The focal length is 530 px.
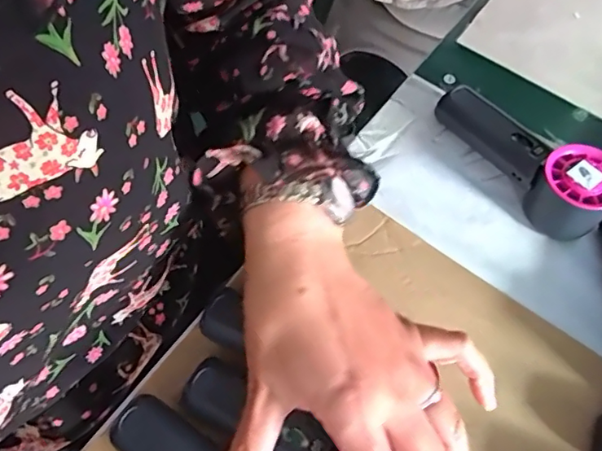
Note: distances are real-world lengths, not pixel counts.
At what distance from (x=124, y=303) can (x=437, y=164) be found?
0.282 meters

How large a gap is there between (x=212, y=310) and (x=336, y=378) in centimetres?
13.0

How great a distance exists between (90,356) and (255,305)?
0.399ft

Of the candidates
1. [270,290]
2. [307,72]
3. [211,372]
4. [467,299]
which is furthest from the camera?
[467,299]

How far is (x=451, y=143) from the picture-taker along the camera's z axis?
460 mm

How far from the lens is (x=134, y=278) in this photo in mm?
290

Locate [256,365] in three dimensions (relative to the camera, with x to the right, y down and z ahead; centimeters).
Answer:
(-2.3, 7.4, 27.3)

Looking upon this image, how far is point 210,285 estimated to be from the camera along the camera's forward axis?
0.415 m

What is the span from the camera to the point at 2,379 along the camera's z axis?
9.28 inches

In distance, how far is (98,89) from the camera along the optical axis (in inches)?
7.35

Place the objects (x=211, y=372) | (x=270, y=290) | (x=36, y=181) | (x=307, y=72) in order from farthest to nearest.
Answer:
(x=211, y=372) > (x=307, y=72) > (x=270, y=290) > (x=36, y=181)

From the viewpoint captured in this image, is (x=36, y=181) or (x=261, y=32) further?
(x=261, y=32)

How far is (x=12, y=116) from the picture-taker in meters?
0.175

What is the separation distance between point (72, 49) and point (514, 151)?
13.82 inches

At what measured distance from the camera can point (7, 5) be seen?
159 millimetres

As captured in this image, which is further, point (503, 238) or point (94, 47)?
point (503, 238)

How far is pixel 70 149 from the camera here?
0.184 metres

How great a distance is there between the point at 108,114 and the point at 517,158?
0.335 metres

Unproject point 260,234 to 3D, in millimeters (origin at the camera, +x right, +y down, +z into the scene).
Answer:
(-22, 5, 279)

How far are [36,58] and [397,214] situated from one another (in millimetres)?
309

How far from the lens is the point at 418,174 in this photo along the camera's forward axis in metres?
0.446

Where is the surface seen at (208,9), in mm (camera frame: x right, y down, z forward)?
(-55, -128, 315)

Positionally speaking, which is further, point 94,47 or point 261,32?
point 261,32
